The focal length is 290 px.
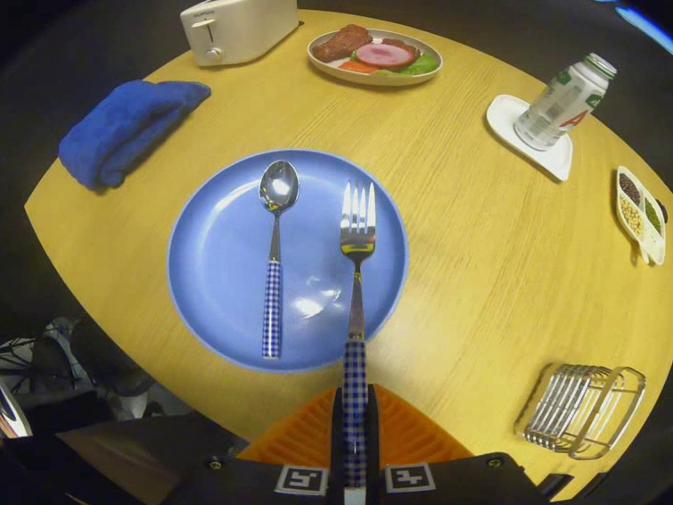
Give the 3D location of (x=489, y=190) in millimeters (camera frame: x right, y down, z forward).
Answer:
(167, -81, 277)

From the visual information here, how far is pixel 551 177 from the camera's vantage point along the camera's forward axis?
0.286 metres

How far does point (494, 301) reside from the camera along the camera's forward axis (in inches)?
9.34

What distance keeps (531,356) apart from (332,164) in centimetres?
29.1

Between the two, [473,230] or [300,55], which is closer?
[473,230]

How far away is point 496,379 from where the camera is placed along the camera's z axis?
21.2cm

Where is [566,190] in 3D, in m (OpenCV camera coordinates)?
(0.301, -0.101, 0.280)

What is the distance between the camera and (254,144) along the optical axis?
0.978 ft

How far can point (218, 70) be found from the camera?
37.1cm

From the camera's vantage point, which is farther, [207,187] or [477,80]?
[477,80]

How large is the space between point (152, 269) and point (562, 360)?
445 millimetres

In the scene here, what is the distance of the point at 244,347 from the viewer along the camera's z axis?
0.215m

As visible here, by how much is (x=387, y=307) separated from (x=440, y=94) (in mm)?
356

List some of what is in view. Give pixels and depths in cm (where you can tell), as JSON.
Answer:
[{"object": "folded blue towel", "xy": [123, 129]}, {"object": "spoon", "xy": [274, 245], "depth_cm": 24.8}, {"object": "tilted bottle", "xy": [564, 103], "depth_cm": 20.0}, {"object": "blue plate", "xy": [217, 254], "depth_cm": 24.8}, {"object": "wire cutlery holder", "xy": [582, 408]}, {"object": "small divided dish", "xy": [640, 214]}]

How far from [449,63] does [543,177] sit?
304 millimetres

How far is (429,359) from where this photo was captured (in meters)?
0.222

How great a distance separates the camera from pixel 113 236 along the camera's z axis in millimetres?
264
